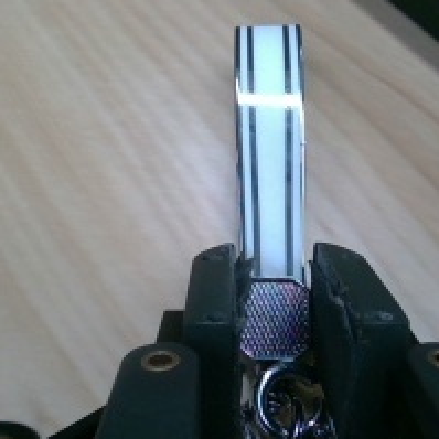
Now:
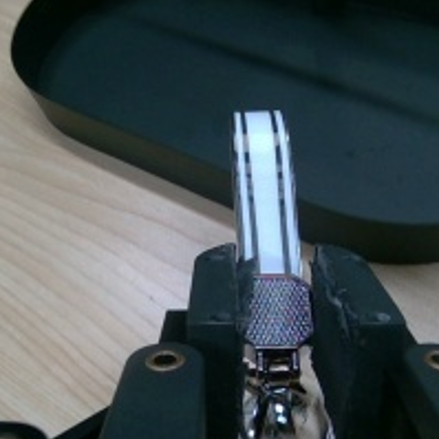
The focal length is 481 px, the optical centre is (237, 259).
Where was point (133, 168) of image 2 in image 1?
[401, 16]
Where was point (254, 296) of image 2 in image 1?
moved
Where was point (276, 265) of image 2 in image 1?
moved
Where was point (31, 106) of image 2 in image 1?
out of view
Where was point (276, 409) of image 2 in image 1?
moved
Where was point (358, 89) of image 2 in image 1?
out of view
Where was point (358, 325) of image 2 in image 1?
on the gripper
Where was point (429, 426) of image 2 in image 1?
on the gripper
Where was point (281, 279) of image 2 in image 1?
moved
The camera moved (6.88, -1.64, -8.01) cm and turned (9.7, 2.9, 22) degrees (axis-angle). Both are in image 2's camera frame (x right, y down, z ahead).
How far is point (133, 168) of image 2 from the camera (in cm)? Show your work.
In image 1: (401, 16)
Lens distortion: small
Without the rotation = (401, 16) rotated by (-9.7, -2.9, -22) degrees = (285, 77)
Parallax in x = 285 - 133 = 152 px
Pixels from centre = 285 - 237 = 48 px
Depth = (focal length × move right - pixels from centre × move ahead) / parallax = (481 × 6.88 - 48 × (-8.01)) / 152 = (3309.28 - (-384.48)) / 152 = 3693.76 / 152 = 24.3 cm
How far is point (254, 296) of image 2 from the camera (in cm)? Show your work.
In image 1: it moved, so can't triangulate
Depth ≈ 9.5 cm
